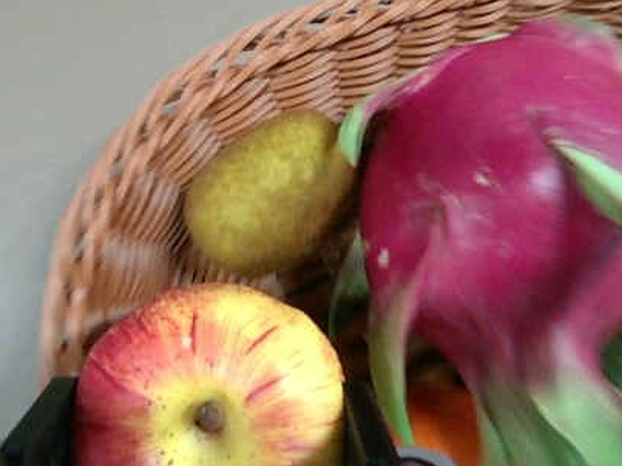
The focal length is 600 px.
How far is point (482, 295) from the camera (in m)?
0.17
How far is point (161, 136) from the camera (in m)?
0.20
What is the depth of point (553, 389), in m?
0.16
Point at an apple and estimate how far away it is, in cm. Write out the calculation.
Location: (206, 462)
Edge pixels: (74, 425), (341, 425)
Size in the image = 341 - 74 = 267 px
Real size ≈ 6.0 cm
Depth = focal length · real size / size in the image = 600 · 6.0 / 267 = 13.5 cm
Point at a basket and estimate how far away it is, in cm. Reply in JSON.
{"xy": [320, 56], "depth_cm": 21.5}
